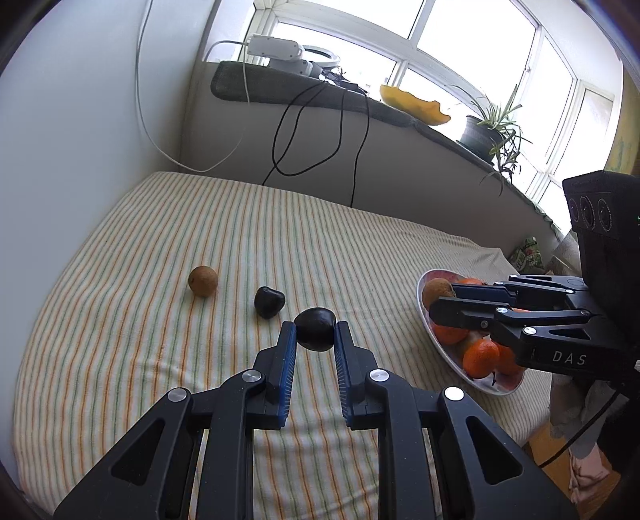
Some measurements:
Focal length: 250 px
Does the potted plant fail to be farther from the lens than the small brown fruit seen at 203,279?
No
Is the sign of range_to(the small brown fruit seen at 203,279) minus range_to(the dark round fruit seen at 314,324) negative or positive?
Positive
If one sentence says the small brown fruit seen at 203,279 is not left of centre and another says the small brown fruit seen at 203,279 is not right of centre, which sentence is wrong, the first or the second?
The first
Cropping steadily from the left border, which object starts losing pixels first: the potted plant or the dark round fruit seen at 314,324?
The dark round fruit
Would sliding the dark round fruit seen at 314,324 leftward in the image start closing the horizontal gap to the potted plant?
No
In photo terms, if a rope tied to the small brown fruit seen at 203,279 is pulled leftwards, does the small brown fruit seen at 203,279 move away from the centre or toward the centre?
Away from the centre
